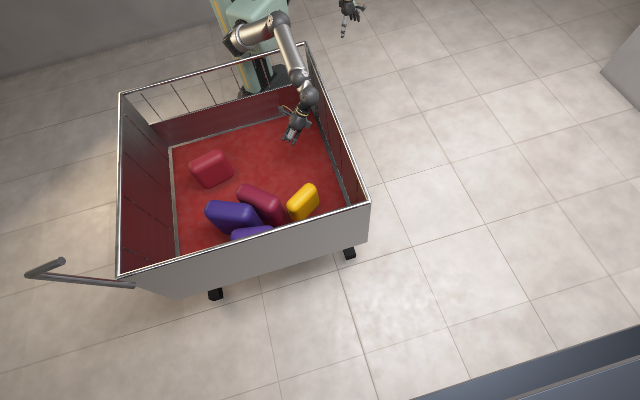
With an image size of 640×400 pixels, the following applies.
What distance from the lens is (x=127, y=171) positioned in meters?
1.357

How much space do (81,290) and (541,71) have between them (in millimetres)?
3417

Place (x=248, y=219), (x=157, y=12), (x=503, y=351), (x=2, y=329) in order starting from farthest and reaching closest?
(x=157, y=12)
(x=2, y=329)
(x=503, y=351)
(x=248, y=219)

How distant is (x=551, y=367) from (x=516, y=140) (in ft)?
4.672

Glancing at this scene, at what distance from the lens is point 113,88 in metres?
2.705

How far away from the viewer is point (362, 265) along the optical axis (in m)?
1.823

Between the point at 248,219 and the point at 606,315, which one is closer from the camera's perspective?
the point at 248,219

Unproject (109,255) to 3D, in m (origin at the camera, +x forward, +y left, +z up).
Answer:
(2.006, 1.320, -0.348)

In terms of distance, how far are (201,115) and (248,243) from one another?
95.5 cm

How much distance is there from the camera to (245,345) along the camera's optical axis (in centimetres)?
169.2

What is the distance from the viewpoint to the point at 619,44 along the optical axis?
238.1 cm

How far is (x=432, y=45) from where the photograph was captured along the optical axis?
2567 millimetres

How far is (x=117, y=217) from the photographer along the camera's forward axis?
1198 mm

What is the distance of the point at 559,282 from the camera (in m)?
1.682

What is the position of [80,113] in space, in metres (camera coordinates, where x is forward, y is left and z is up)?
(2.607, 1.952, 0.705)

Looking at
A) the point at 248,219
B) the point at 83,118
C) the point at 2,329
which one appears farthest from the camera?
the point at 83,118

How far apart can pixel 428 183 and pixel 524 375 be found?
1.124 m

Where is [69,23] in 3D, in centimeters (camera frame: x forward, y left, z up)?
(268.1, 210.0, 148.0)

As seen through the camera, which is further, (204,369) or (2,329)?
(2,329)

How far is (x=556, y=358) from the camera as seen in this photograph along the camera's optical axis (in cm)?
120.2

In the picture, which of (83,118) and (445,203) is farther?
(83,118)

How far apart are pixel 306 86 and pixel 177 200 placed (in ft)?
3.134

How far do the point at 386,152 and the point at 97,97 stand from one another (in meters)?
2.426
